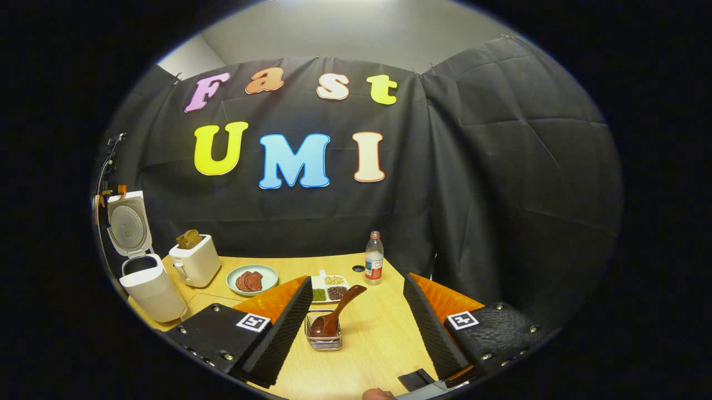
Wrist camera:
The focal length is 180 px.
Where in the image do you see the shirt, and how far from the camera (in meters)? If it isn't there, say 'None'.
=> None
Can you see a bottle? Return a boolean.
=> True
